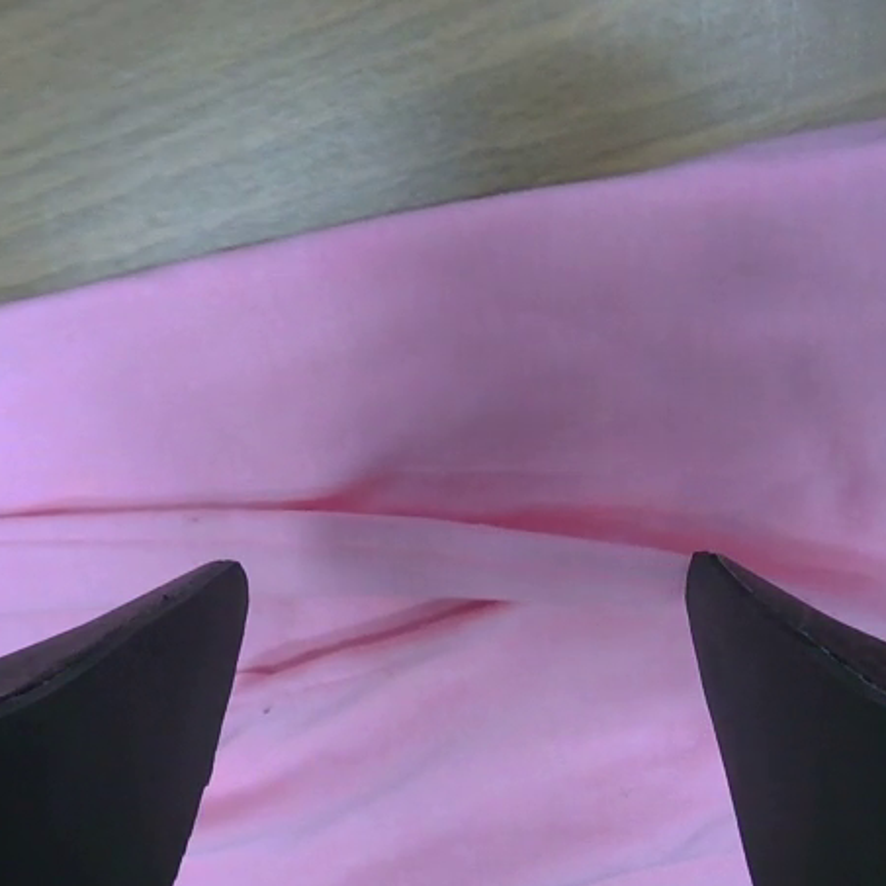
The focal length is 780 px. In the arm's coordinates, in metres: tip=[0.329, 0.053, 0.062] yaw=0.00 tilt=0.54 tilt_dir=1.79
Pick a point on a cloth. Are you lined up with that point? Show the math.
Cloth: pixel (810, 356)
Where the gripper would land: (487, 509)
Gap right in the picture ≈ 0.067 m
Gap up in the picture ≈ 0.037 m
Picture right, in the arm's axes = (cos(yaw), sin(yaw)) = (cos(0.00), sin(0.00)) = (1.000, 0.000)
Picture up, in the arm's axes = (-sin(yaw), cos(yaw)) = (0.000, 1.000)
Move = gap right × picture right + gap up × picture up = 0.067 × (1.000, 0.000) + 0.037 × (0.000, 1.000) = (0.067, 0.037) m
Goal = tip + move = (0.329, 0.053) + (0.067, 0.037) = (0.396, 0.090) m
Distance to move = √(0.067² + 0.037²) = 0.077 m
Lined up (within 0.02 m)? 0.077 ≥ 0.02, so no
